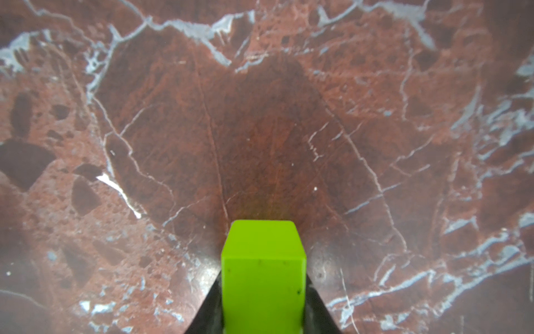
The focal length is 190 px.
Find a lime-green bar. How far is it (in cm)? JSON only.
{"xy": [264, 255], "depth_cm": 6.8}
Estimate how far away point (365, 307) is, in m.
0.099
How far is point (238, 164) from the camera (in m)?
0.089
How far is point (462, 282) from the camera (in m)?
0.096
